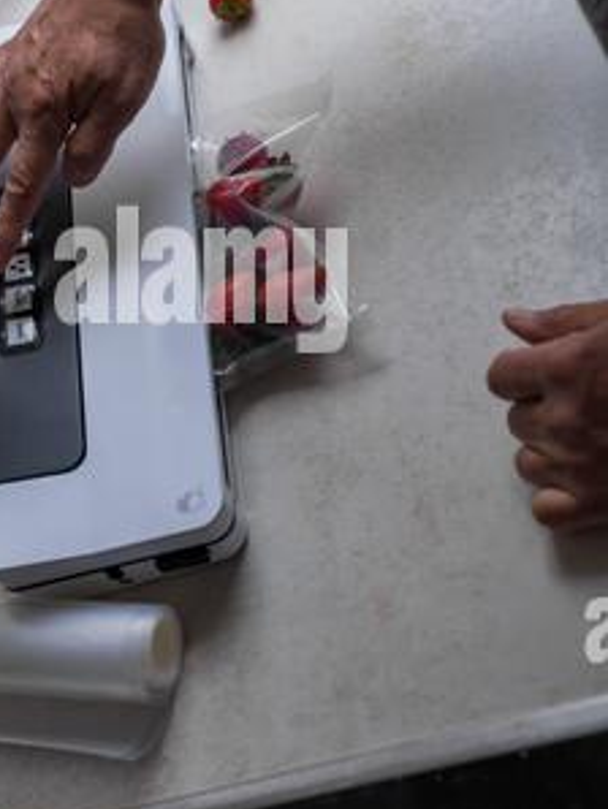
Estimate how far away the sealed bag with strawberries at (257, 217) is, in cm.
64.7
